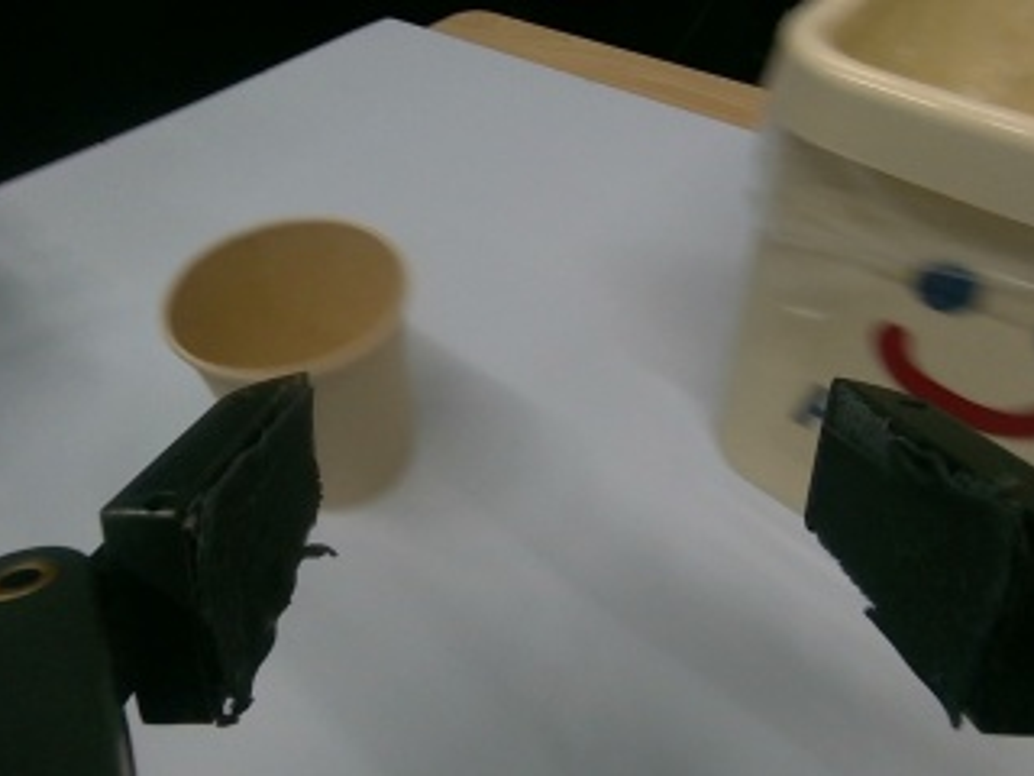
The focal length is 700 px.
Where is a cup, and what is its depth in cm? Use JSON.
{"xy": [285, 299], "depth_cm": 24.2}
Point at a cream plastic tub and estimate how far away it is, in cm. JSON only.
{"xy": [967, 257], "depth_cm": 15.3}
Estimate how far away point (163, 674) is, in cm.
7.0
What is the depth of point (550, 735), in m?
0.199
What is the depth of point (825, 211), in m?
0.171
